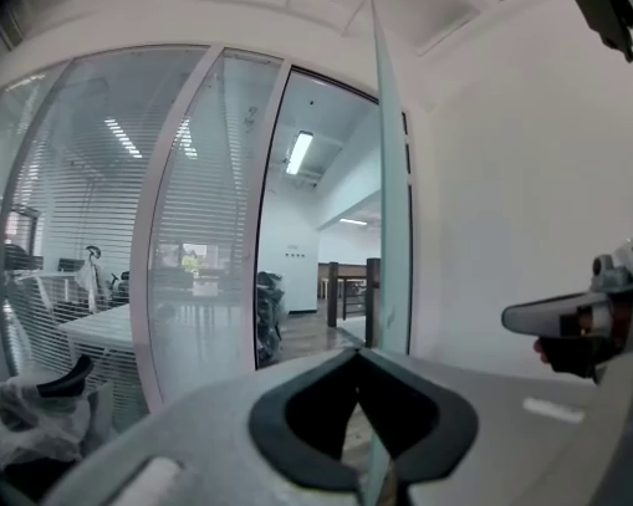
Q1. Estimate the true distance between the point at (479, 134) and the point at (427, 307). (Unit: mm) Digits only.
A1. 1146

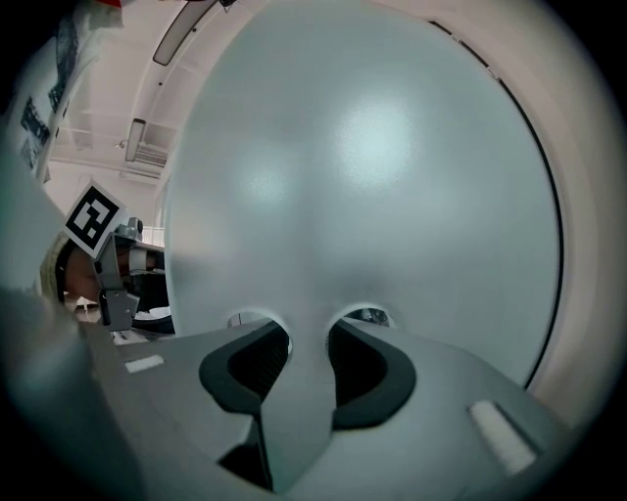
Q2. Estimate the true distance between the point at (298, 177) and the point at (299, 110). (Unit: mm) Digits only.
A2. 63

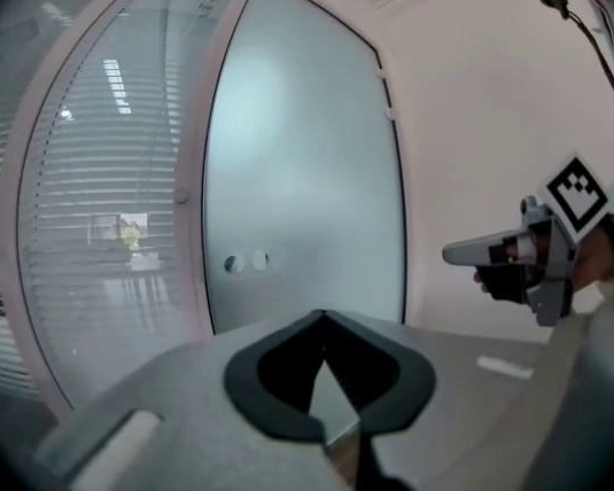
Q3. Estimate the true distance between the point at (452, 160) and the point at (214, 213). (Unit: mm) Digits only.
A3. 1145

